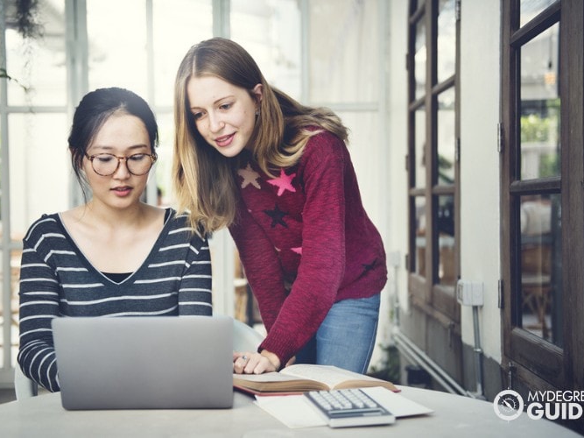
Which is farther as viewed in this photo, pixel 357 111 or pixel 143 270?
pixel 357 111

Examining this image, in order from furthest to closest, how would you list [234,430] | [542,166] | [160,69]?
1. [160,69]
2. [542,166]
3. [234,430]

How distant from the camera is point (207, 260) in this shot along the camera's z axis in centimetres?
186

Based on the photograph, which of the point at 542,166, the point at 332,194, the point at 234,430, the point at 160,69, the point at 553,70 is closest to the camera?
the point at 234,430

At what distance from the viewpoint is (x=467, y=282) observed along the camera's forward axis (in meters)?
2.61

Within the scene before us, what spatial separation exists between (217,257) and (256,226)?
1.93 m

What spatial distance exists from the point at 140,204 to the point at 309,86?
2182mm

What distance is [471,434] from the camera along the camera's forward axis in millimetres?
1054

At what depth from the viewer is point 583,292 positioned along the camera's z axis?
1.70m

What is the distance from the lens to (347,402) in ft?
3.62

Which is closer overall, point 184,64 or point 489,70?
point 184,64

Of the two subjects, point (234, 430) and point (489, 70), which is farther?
point (489, 70)

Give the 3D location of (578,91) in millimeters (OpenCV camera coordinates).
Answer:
(696, -310, 1703)

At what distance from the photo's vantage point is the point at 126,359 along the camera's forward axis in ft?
3.61

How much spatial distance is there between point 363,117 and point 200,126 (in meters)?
2.38

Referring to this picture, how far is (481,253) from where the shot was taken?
261cm

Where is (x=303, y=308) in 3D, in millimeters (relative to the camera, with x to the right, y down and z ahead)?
(26, 207, 1604)

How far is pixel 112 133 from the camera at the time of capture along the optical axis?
180 cm

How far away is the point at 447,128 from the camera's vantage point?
3227mm

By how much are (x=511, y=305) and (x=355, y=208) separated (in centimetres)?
71

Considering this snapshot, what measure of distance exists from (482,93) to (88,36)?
2181 mm

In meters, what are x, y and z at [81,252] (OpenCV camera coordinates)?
(-0.54, 0.09, 1.77)

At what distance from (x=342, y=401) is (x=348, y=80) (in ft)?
10.1
